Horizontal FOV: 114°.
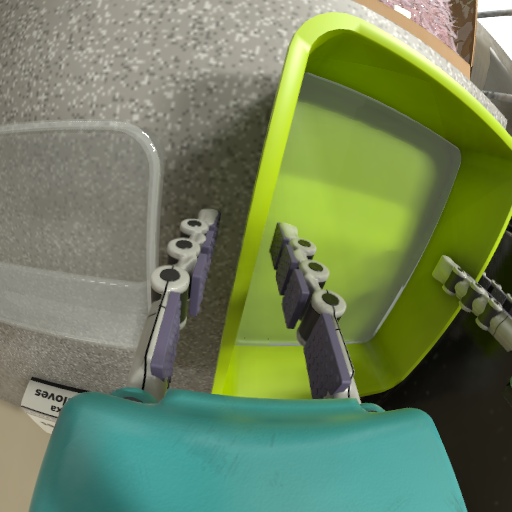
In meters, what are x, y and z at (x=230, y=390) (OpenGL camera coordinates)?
(-0.025, -0.132, -0.228)

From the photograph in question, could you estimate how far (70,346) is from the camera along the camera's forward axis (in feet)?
0.860

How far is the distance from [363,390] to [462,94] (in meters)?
0.301

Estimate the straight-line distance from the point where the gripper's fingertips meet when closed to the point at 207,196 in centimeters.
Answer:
7.1

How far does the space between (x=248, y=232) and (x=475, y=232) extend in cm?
22.6

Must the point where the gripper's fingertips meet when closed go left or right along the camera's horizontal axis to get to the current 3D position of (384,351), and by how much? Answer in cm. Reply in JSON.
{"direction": "right", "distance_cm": 17.3}

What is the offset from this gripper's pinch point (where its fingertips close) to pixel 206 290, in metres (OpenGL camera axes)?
(-0.042, -0.039, -0.095)

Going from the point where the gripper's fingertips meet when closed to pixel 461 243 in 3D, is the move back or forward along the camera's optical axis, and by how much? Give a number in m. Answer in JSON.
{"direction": "forward", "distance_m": 0.052}

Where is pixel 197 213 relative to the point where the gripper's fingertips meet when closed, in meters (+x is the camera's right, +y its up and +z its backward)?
(-0.042, 0.029, -0.054)

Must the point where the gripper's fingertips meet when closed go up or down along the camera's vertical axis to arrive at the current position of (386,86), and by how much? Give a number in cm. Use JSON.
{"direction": "up", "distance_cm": 10.5}

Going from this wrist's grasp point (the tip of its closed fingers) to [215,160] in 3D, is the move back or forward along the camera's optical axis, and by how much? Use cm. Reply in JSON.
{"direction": "forward", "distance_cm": 3.4}

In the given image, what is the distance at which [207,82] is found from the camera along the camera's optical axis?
151 millimetres

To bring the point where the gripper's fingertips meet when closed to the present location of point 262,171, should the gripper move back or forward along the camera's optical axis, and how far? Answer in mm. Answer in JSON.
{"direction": "back", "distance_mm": 40}

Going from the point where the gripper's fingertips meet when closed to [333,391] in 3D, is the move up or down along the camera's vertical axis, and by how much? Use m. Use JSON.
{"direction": "down", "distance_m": 0.048}

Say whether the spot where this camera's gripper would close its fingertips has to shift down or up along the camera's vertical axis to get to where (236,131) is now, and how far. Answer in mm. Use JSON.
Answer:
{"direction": "up", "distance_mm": 86}

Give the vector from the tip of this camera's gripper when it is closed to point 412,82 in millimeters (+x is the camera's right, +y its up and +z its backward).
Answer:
(97, 96, 43)

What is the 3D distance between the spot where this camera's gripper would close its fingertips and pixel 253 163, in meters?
0.076

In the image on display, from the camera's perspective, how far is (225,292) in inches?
9.82

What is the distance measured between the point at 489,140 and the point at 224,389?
319 mm

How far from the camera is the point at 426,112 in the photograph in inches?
5.61
